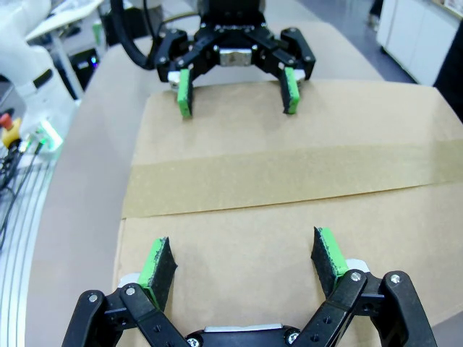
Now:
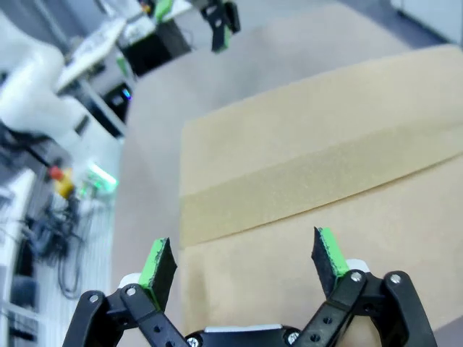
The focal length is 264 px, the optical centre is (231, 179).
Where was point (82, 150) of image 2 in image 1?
[38, 103]
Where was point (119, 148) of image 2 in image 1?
[74, 110]
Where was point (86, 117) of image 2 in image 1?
[49, 72]
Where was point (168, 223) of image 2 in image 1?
[106, 193]
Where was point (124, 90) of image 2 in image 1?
[92, 56]
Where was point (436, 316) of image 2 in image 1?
hidden
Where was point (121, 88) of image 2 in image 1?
[90, 53]
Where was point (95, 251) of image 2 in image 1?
[26, 210]
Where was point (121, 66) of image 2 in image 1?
[95, 32]
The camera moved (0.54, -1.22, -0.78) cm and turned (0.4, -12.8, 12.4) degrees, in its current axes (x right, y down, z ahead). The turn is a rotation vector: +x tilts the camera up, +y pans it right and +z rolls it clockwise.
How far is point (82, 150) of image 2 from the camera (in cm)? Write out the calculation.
In image 1: (38, 103)
Lens distortion: too large to triangulate
Estimated depth ≈ 57.6 cm
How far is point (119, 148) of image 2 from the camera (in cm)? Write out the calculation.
In image 1: (74, 110)
Lens distortion: too large to triangulate
Estimated depth ≈ 66.4 cm
